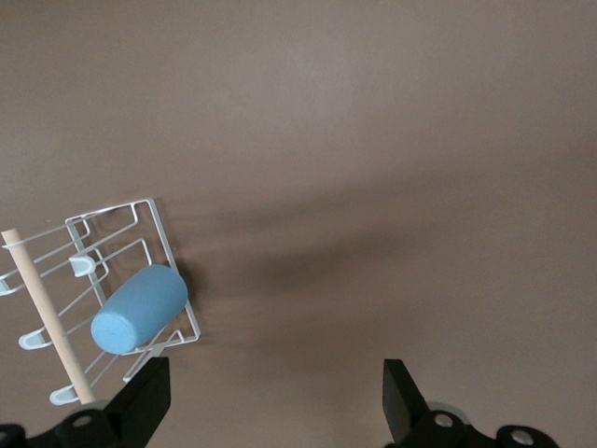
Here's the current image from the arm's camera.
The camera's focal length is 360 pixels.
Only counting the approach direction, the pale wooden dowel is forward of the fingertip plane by 7.6 inches.
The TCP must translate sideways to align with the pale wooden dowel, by 10.5 inches to the left.
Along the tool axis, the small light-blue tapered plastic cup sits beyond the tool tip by 11.3 inches.
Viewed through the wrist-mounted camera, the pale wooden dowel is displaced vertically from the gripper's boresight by 0.5 inches up.
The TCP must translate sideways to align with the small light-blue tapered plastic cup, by 6.9 inches to the left.
